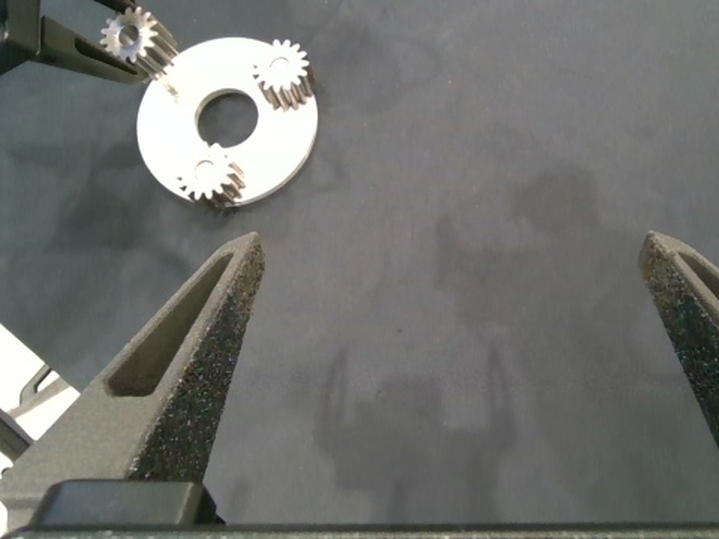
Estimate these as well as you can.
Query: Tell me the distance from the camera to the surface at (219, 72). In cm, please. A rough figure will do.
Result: 39
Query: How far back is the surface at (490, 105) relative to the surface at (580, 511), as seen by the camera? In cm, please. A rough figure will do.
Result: 6
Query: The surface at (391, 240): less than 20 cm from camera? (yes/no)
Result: No
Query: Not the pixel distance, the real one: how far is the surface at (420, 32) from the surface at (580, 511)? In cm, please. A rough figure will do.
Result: 37
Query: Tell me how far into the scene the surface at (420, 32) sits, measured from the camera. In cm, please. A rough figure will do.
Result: 39
